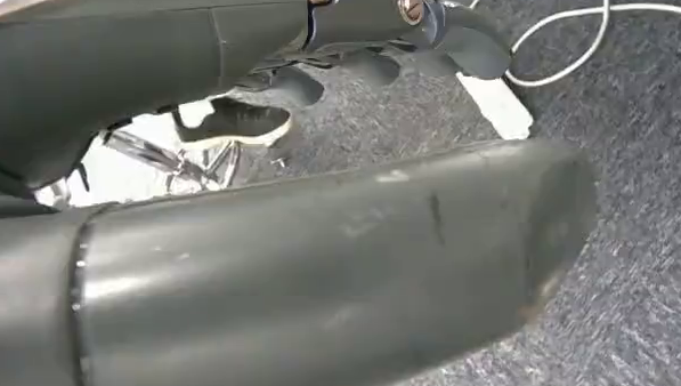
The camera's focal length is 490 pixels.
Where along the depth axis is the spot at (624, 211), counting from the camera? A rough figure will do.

Maybe 56 centimetres.

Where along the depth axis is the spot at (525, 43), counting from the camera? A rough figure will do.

Maybe 73 centimetres.

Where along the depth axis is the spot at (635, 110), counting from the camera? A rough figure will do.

Maybe 59 centimetres.

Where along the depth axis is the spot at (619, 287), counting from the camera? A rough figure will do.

Maybe 54 centimetres.

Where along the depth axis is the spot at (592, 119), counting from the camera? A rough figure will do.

Maybe 62 centimetres.

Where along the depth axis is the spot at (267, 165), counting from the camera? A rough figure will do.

Maybe 104 centimetres.

